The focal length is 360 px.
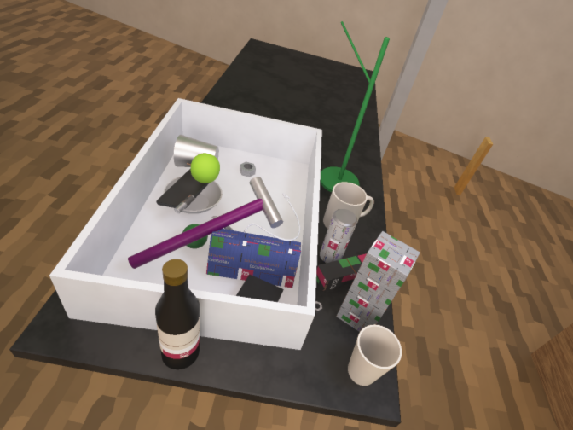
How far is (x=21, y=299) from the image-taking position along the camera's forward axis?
5.148 feet

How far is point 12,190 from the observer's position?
6.520 ft

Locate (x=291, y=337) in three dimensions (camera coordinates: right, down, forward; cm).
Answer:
(1.0, 21.5, 62.9)

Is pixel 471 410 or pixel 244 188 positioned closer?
pixel 244 188

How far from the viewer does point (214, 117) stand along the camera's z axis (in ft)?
3.314

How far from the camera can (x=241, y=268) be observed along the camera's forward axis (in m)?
0.720

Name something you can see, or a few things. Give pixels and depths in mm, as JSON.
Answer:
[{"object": "box", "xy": [252, 257], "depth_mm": 709}, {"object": "cup", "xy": [191, 149], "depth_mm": 874}, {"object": "bottle", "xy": [177, 317], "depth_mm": 505}, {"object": "phone", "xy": [181, 191], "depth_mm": 831}]

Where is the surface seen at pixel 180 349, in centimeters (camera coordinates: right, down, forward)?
(-15.9, 20.3, 55.7)

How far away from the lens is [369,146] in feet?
4.048

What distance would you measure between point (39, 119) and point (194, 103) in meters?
2.019

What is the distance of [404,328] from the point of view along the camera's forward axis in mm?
1741

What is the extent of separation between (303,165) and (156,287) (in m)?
0.624

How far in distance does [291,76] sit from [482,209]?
1.878m

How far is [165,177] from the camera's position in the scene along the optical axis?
936mm

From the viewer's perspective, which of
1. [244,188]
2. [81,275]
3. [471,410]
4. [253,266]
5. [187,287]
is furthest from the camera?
[471,410]

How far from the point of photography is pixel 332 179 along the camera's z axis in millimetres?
1031

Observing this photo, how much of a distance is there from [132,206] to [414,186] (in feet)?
7.495

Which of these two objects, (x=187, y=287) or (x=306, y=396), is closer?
(x=187, y=287)
